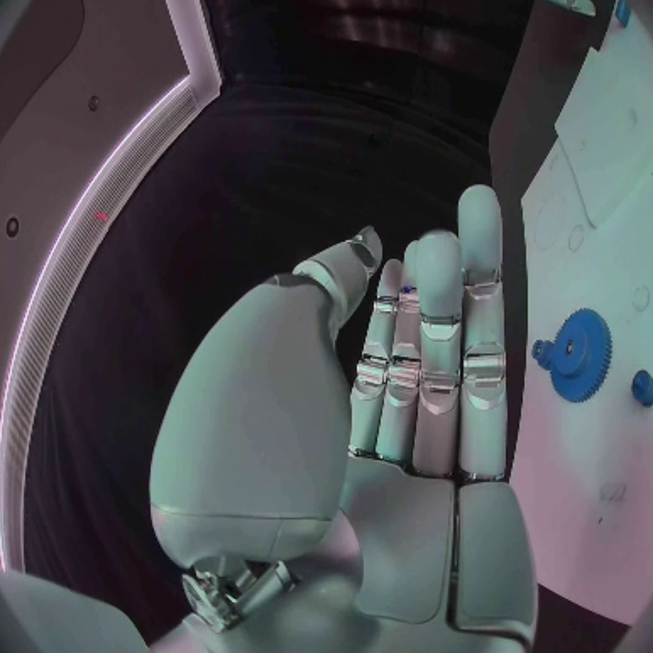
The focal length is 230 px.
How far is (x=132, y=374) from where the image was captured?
609 mm

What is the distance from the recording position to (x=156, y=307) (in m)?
0.68

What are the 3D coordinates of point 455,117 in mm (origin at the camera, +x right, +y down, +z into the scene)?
(644, -839, 872)

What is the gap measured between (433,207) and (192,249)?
86.0 centimetres

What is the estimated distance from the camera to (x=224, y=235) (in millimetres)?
738

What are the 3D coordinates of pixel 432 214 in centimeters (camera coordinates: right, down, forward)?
(35.6, -30.5, 70.3)

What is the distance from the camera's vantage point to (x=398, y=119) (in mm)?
888

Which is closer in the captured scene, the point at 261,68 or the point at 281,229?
the point at 281,229

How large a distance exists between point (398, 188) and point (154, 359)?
939 millimetres

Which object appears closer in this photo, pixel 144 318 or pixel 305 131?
pixel 144 318

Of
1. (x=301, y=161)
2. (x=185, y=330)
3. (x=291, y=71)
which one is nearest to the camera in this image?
(x=185, y=330)

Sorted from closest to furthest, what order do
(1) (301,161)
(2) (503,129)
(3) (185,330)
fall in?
(2) (503,129)
(3) (185,330)
(1) (301,161)

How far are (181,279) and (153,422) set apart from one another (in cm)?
38.3

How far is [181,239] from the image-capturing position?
0.76 metres

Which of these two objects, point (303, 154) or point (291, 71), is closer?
point (303, 154)

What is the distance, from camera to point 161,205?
839 mm

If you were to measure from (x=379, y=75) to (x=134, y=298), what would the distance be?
4.478 feet

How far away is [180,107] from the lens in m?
1.00

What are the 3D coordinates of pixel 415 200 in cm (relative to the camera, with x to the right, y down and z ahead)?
(30.6, -34.9, 72.4)

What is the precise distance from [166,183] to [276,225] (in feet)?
2.27

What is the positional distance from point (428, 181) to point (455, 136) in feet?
1.25

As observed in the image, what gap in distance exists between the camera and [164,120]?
3.122 ft

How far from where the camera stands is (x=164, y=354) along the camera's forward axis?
2.053 ft
